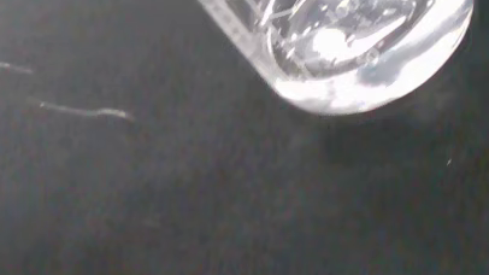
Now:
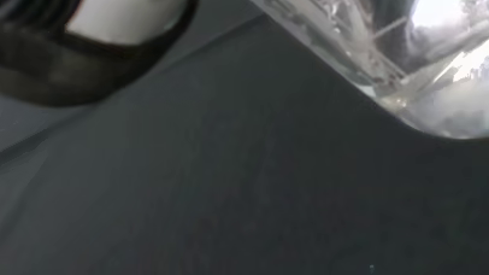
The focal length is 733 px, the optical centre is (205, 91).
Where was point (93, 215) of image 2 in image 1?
out of view
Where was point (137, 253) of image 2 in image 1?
out of view
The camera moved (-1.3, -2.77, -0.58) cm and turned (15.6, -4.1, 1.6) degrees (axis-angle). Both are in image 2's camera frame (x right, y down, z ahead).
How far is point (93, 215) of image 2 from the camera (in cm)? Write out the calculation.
Match in image 1: out of view, so can't triangulate
Estimated depth ≈ 42.8 cm
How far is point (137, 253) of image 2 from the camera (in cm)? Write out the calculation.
Match in image 1: out of view, so can't triangulate
Estimated depth ≈ 36.7 cm
